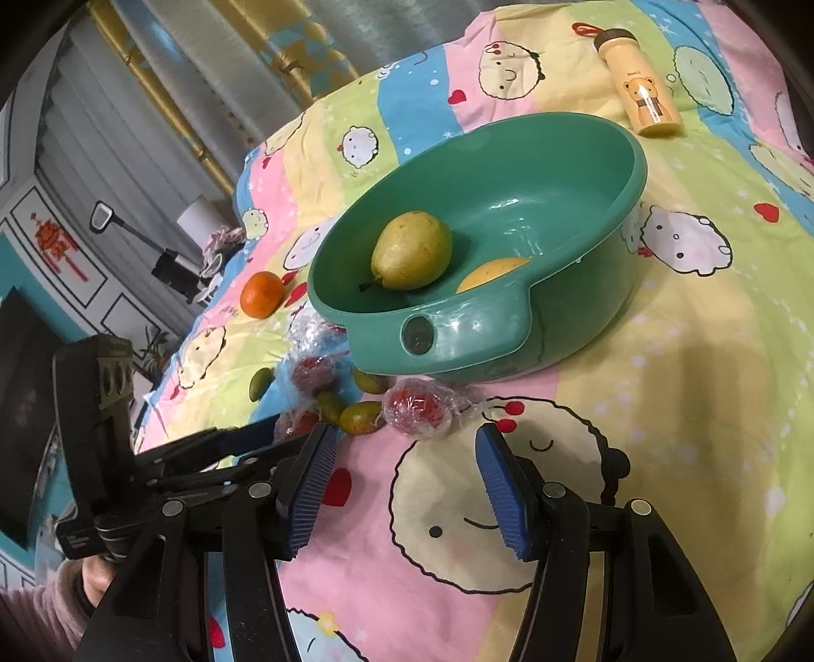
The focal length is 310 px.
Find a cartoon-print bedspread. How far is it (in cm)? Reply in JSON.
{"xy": [629, 423], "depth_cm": 10.5}
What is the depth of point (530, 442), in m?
0.13
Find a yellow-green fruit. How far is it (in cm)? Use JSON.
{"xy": [413, 247], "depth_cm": 20.8}
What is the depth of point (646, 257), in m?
0.14
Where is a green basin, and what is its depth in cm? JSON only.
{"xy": [547, 187], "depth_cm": 20.3}
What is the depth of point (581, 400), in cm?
12.6
